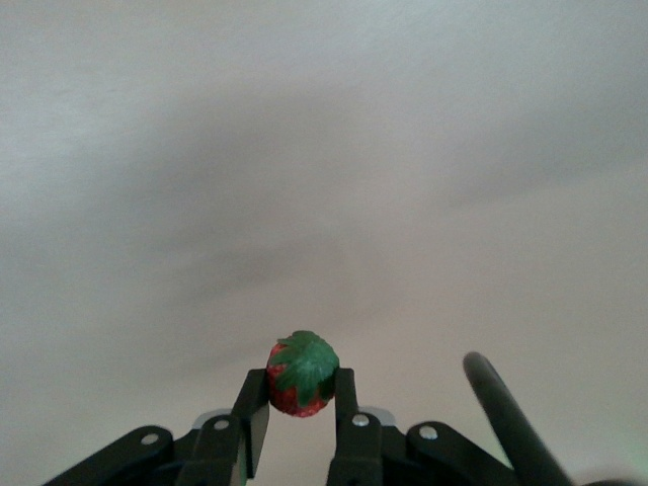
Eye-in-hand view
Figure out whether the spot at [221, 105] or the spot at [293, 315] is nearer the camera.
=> the spot at [221, 105]
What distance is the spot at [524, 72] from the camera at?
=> 29.1 cm
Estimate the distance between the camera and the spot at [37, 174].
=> 31.2 cm
